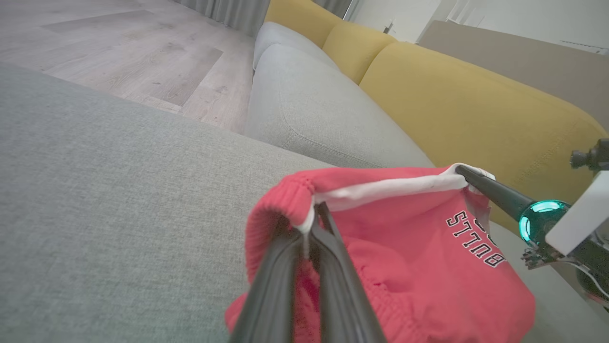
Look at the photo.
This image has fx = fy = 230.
**Question:** What's the front-to-back distance from pixel (121, 282) to pixel (171, 104), relative to the camera?
a. 85.6 cm
b. 122.3 cm
c. 59.9 cm
**Answer:** a. 85.6 cm

**Question:** Quick one: depth of the pale wood-plank floor at pixel (119, 42)?
a. 118.8 cm
b. 56.6 cm
c. 27.0 cm
**Answer:** a. 118.8 cm

**Question:** dist pixel (287, 140) to the pale wood-plank floor at pixel (119, 42)?
a. 34.4 cm
b. 17.3 cm
c. 135.7 cm
d. 68.3 cm
**Answer:** c. 135.7 cm

**Question:** What's the depth to pixel (237, 236)?
a. 16.0 cm
b. 42.7 cm
c. 26.2 cm
d. 69.6 cm
**Answer:** a. 16.0 cm

